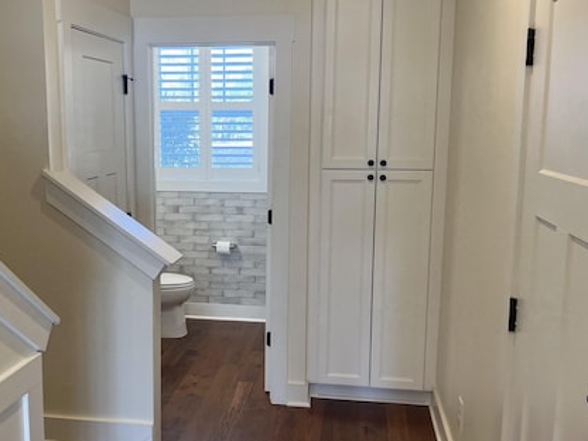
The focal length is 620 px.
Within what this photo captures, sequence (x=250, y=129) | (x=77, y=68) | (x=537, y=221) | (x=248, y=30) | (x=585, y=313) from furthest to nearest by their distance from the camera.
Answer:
(x=250, y=129)
(x=248, y=30)
(x=77, y=68)
(x=537, y=221)
(x=585, y=313)

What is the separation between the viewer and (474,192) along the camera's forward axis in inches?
98.2

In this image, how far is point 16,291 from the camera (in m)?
1.23

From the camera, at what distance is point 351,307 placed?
339 cm

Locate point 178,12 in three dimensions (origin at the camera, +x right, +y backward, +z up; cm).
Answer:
(-60, -317, 108)

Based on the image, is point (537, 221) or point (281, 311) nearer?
point (537, 221)

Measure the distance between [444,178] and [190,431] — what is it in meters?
1.84

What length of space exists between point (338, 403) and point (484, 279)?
5.03 feet

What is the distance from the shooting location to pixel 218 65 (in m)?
4.72

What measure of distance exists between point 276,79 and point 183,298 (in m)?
1.88

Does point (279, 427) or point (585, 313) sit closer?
point (585, 313)

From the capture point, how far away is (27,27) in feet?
7.69

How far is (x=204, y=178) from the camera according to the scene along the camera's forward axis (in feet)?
15.7

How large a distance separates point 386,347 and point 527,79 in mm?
1993

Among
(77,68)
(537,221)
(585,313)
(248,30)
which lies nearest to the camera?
(585,313)

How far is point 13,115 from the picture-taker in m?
2.40

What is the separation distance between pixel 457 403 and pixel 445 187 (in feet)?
3.58

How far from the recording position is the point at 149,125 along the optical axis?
328cm

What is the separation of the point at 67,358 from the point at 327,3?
212 cm

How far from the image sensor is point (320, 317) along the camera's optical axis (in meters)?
3.40

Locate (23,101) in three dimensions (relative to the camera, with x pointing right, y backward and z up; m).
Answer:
(-1.08, -2.39, 0.48)

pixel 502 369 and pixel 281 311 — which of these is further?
pixel 281 311

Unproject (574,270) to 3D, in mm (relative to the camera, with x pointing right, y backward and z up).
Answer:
(602, -1384, -109)
